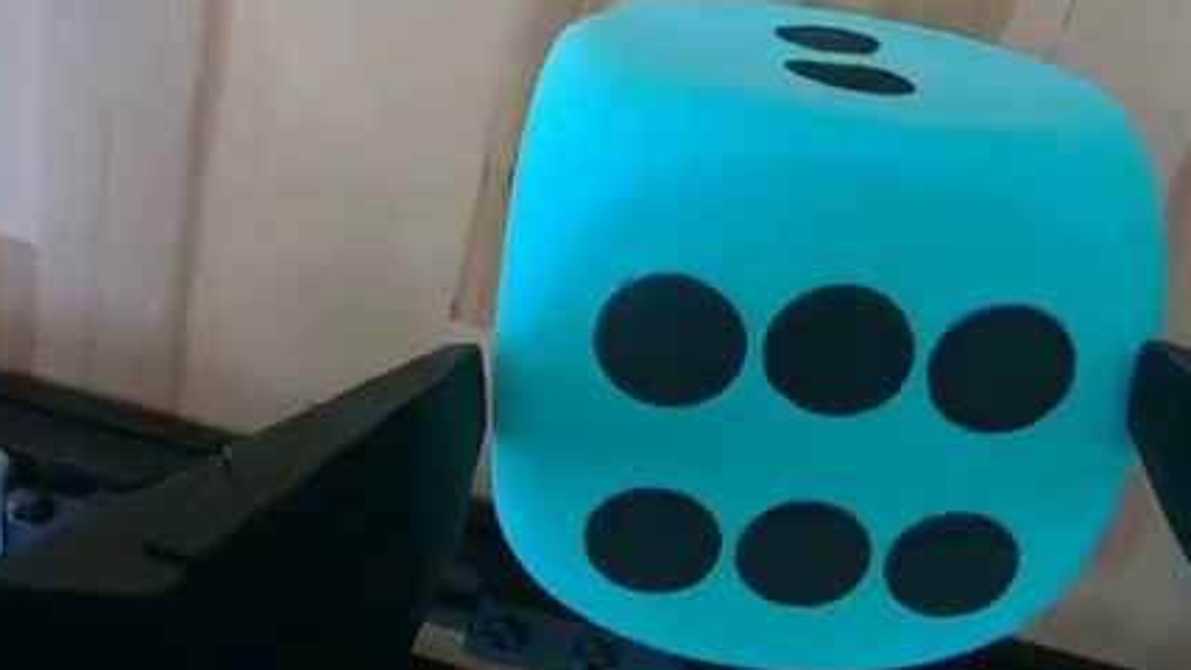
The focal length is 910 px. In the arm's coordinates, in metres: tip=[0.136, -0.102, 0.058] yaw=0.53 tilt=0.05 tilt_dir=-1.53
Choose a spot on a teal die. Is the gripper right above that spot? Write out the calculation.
Teal die: pixel (821, 336)
Spot straight below the gripper: (813, 375)
Offset right in the picture ≈ 0.000 m
Offset up in the picture ≈ 0.010 m
Picture right, in the arm's axes = (cos(yaw), sin(yaw)) = (cos(0.53), sin(0.53)) = (0.863, 0.506)
Picture up, in the arm's axes = (-sin(yaw), cos(yaw)) = (-0.506, 0.863)
Move = offset right × picture right + offset up × picture up = 0.000 × (0.863, 0.506) + 0.010 × (-0.506, 0.863) = (-0.005, 0.009) m
New position = tip + move = (0.136, -0.102) + (-0.005, 0.009) = (0.131, -0.093) m
Distance to move = √((-0.005)² + 0.009²) = 0.010 m
Lined up (within 0.02 m)? 0.010 < 0.02, so yes
